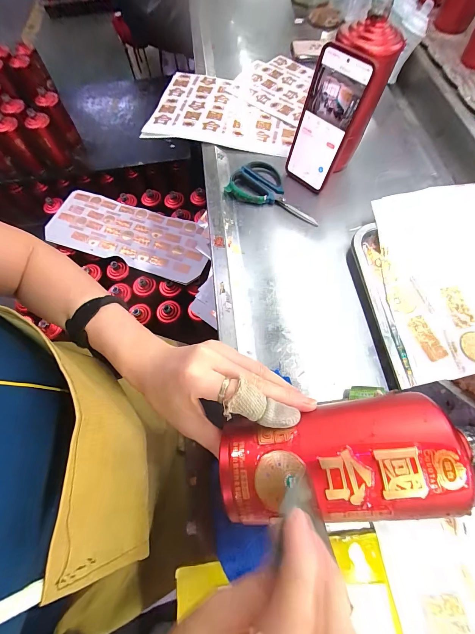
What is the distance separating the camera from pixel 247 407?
0.201m

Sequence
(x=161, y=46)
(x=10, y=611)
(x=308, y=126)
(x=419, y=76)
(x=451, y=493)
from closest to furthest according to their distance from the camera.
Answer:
(x=10, y=611)
(x=451, y=493)
(x=308, y=126)
(x=419, y=76)
(x=161, y=46)

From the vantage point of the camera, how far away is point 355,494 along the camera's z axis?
17.8 cm

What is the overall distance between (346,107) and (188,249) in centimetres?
61.8

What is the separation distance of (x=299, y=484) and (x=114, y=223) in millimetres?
1012

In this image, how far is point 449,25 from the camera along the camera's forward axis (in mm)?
696

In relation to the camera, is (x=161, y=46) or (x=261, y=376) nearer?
(x=261, y=376)

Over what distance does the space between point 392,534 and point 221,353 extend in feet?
0.839

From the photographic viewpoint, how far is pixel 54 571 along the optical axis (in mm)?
136

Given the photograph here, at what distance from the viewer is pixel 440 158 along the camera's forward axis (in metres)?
0.499

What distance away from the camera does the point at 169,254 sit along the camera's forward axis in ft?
2.947

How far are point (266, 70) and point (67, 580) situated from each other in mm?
871

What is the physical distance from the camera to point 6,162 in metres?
1.039

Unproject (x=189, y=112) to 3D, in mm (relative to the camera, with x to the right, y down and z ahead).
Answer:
(-94, -403, 533)

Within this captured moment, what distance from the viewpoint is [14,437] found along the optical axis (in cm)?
16.7

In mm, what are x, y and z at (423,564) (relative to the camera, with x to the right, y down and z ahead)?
(180, 239, 261)

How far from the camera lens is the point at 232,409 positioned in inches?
7.89

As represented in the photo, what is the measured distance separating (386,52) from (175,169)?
87.7cm

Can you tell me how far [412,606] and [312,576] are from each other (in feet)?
0.756

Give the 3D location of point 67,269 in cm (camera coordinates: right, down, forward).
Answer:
(-19.6, -5.5, 31.1)

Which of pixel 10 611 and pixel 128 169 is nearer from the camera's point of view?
pixel 10 611

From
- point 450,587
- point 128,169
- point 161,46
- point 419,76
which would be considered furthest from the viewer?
point 161,46

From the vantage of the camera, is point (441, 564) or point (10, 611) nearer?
point (10, 611)
